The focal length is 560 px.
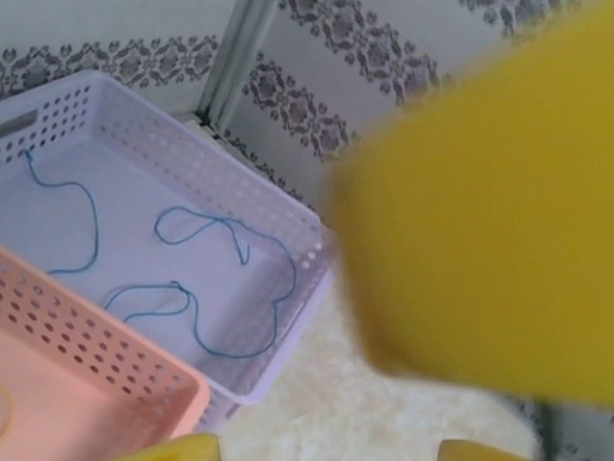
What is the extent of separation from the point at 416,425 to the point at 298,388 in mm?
136

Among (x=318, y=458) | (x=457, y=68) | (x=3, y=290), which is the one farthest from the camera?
(x=457, y=68)

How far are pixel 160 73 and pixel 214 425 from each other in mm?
467

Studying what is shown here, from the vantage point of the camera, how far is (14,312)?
427mm

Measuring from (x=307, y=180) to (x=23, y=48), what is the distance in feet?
1.262

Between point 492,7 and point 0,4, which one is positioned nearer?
point 0,4

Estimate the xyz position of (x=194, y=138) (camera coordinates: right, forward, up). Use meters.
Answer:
(-0.120, 0.605, 0.098)

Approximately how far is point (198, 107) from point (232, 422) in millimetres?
502

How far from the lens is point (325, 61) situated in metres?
0.720

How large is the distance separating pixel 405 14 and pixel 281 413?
1.507 feet

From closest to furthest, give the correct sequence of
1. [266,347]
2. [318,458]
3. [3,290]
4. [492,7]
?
1. [3,290]
2. [318,458]
3. [266,347]
4. [492,7]

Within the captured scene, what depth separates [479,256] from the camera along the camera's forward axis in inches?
1.21

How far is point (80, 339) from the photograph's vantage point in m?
0.418

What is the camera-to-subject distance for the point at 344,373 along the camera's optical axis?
0.570m

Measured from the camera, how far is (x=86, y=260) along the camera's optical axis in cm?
52.7

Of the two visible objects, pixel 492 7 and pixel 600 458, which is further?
pixel 600 458

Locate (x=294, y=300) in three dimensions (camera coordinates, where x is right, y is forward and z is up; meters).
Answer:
(-0.013, 0.584, -0.074)

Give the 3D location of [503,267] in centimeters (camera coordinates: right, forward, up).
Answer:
(1.1, 3.0, -0.2)

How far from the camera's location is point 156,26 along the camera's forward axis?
0.658 metres

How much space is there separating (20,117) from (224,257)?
0.780 feet

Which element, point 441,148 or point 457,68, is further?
point 457,68

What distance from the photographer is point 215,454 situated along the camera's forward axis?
87 millimetres

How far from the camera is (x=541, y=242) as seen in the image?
2.9 centimetres
